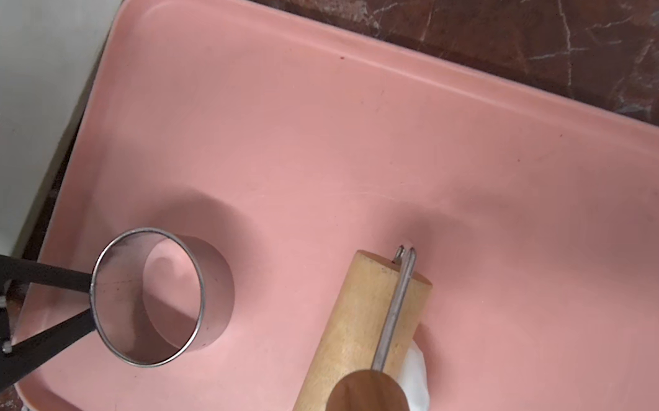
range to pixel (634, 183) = 19.4cm
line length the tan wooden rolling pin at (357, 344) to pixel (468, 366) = 7.3cm
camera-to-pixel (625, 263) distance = 19.2cm
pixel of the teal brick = Not found
